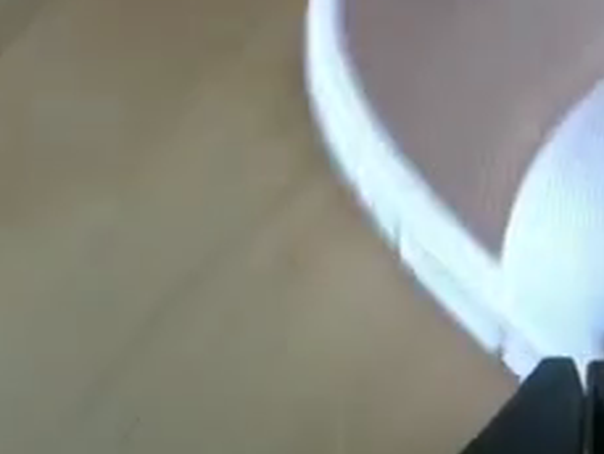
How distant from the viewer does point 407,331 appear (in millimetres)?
140

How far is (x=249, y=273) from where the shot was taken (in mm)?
145

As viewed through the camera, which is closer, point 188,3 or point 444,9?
point 444,9

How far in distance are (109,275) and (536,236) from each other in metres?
0.072

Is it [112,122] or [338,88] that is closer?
[338,88]

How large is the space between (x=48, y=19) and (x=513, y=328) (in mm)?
100

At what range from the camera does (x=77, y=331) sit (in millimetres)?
143

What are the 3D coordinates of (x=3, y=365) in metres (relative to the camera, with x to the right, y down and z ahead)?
(-0.043, 0.021, 0.141)

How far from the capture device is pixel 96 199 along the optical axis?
0.495ft

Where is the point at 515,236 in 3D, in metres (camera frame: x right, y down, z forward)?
(0.028, 0.001, 0.109)

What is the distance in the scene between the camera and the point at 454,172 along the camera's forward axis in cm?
13.1

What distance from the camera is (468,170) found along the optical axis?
0.431 feet

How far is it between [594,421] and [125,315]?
0.270 feet

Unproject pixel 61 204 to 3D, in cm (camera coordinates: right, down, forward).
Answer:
(-3.7, -0.4, 15.1)

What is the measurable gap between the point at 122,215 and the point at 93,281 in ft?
0.039

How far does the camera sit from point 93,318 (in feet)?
0.470

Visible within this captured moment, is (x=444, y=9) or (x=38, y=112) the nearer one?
(x=444, y=9)

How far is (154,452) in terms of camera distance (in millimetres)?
135

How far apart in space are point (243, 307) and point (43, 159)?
4.2 centimetres

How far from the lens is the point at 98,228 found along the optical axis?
0.149 meters
